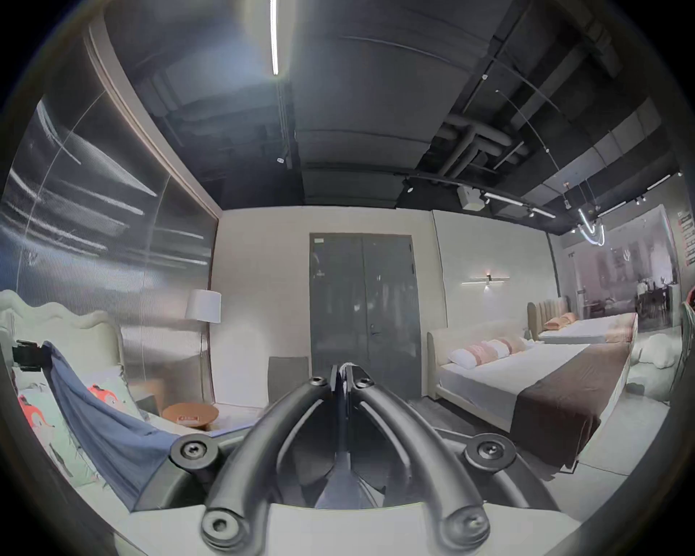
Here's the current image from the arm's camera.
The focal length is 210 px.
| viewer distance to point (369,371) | 243 centimetres |
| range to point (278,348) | 233 centimetres |
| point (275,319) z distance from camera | 240 centimetres |
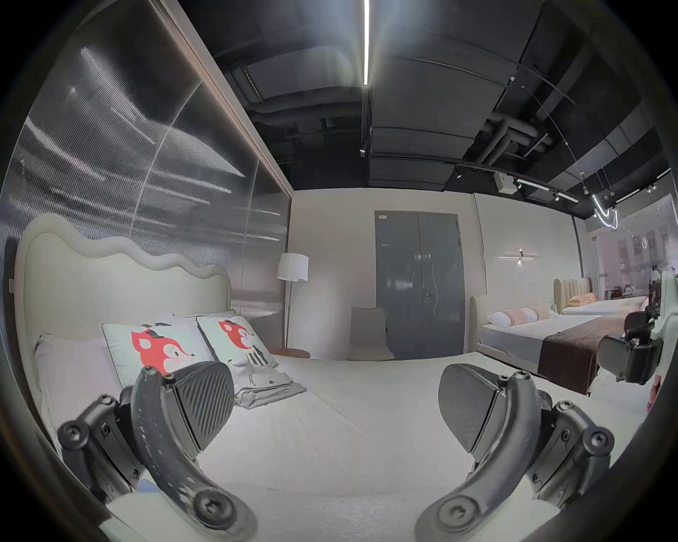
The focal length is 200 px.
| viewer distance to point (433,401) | 65 centimetres |
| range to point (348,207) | 311 centimetres |
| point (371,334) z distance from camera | 203 centimetres |
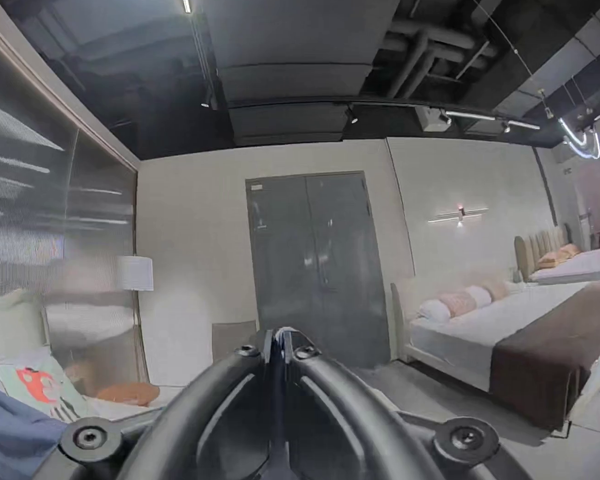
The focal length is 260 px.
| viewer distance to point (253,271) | 277 centimetres |
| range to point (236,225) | 282 centimetres |
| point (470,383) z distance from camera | 150 centimetres |
